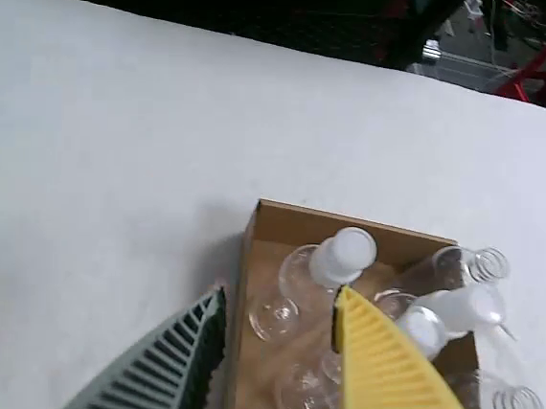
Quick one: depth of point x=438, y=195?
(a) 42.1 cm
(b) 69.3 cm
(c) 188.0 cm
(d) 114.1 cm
a

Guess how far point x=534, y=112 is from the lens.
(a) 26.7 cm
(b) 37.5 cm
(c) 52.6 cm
c

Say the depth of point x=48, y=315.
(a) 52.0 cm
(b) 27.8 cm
b

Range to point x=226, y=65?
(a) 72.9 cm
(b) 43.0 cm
b

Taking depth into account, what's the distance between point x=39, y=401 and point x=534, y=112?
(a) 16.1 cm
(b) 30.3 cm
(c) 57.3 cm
c

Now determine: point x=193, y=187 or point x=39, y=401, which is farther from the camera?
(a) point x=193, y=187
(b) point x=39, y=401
a

